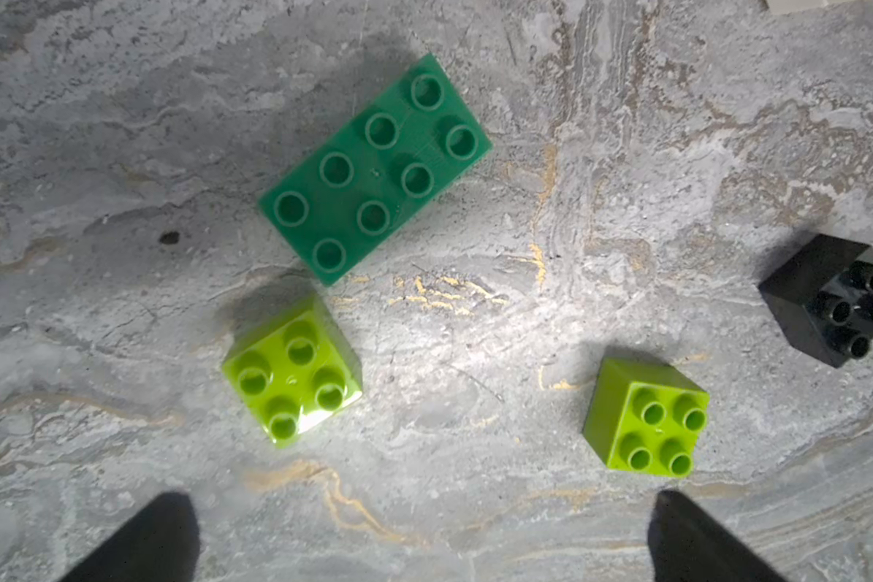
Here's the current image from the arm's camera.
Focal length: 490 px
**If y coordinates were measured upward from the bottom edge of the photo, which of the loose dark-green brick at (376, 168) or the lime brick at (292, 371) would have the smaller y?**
the lime brick

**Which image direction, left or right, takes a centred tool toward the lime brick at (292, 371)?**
left

